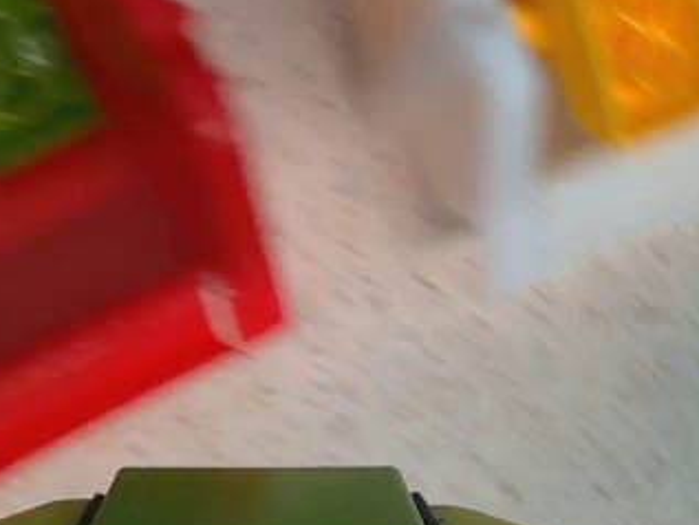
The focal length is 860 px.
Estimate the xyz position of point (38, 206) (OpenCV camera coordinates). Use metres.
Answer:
(-0.080, -0.014, 0.213)

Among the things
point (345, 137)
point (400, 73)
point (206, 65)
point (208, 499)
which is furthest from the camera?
point (345, 137)

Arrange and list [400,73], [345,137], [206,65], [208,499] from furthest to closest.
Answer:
[345,137], [400,73], [206,65], [208,499]

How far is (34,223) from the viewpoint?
0.698 ft

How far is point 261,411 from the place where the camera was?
22.6 centimetres

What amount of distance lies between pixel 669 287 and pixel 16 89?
186 millimetres

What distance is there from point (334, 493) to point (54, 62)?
147 millimetres

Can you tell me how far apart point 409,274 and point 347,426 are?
0.145 feet

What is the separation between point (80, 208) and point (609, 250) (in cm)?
14.8

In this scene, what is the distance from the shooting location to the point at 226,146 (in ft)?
0.508

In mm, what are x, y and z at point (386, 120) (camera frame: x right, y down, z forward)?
(10, -39, 235)

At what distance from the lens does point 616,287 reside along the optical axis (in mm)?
252

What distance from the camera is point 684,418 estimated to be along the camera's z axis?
9.97 inches

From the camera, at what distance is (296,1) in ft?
0.783

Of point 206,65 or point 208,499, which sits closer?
point 208,499

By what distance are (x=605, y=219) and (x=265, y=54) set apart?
0.099 meters

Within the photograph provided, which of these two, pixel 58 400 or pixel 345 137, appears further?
pixel 345 137

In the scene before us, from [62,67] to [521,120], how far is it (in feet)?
0.351

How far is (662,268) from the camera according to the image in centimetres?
25.6

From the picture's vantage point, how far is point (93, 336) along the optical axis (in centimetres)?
17.5

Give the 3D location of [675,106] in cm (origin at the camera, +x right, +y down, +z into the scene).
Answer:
(7.6, -3.7, 21.0)

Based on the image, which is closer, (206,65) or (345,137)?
(206,65)

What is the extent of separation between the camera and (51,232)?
0.700 ft
